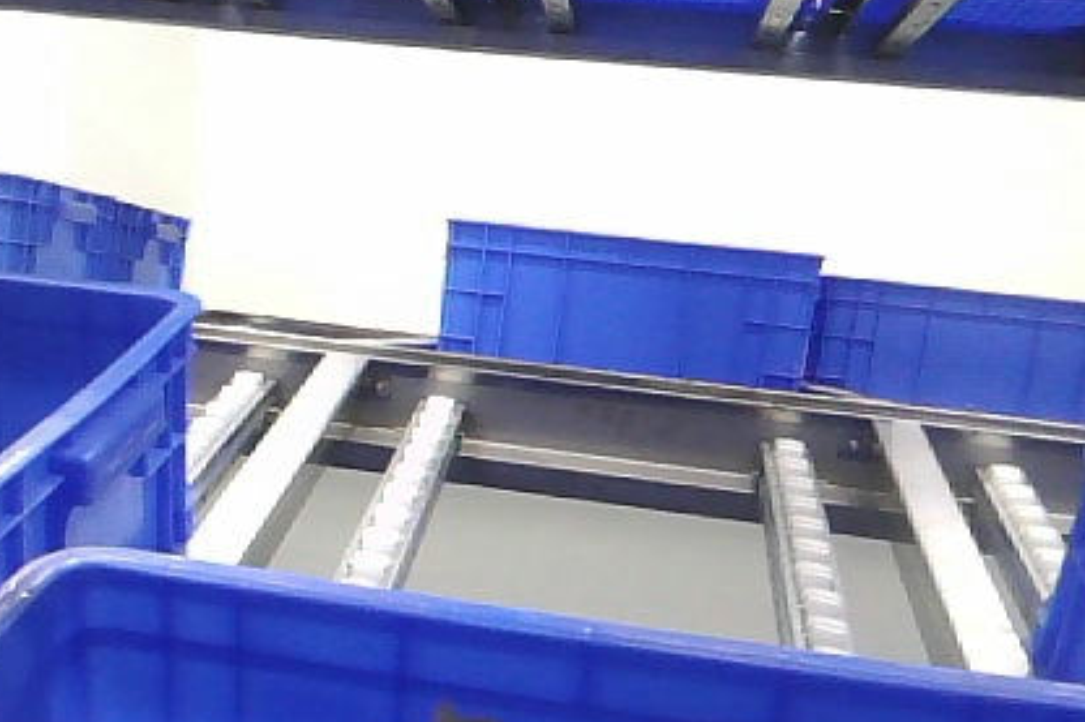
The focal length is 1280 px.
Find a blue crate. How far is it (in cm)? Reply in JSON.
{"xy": [632, 306], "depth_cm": 150.1}
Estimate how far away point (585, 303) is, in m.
1.508
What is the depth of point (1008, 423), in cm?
111.8
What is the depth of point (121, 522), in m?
0.715
